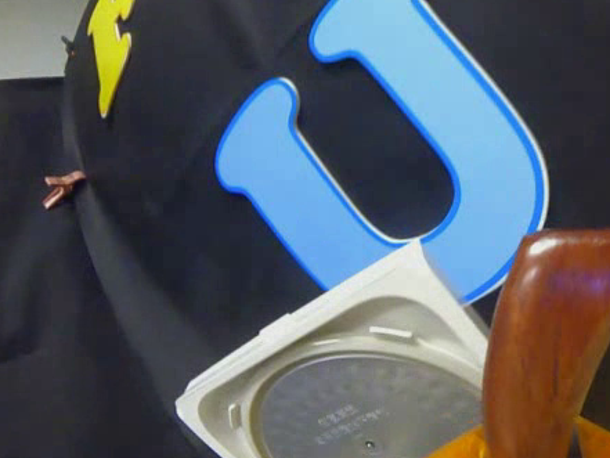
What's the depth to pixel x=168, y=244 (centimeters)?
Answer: ~58.9 centimeters
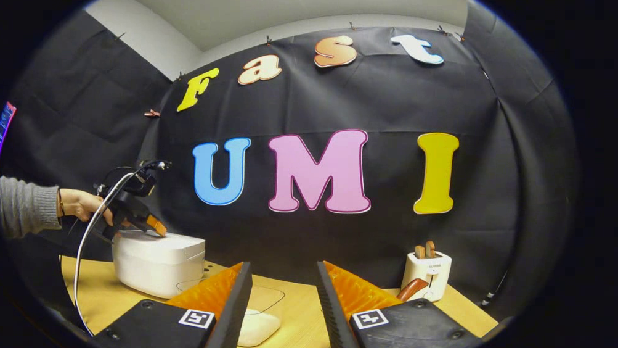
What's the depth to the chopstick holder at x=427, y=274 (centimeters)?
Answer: ~39.2 centimeters
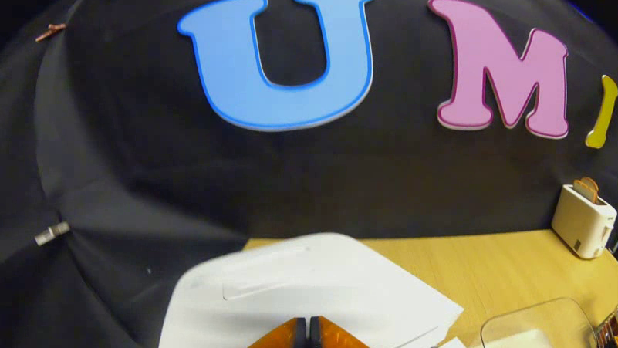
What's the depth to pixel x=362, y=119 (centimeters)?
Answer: ~40.0 centimeters
